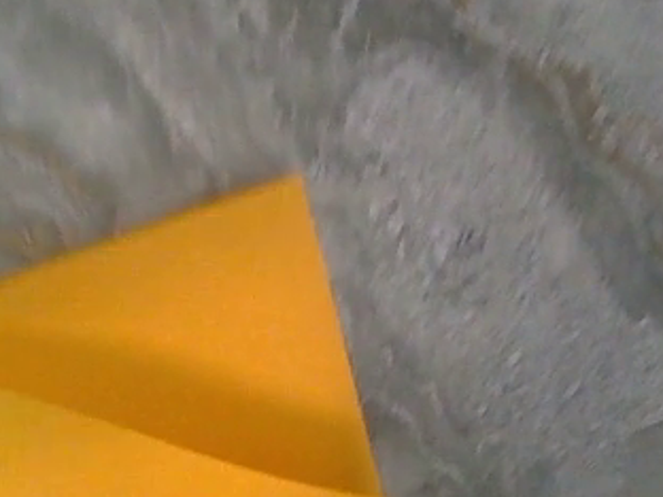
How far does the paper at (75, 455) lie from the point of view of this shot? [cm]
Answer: 12.7 centimetres
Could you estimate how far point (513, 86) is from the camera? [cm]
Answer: 17.2 centimetres
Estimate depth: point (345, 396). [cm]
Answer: 15.6 centimetres
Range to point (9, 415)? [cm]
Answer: 12.0 centimetres
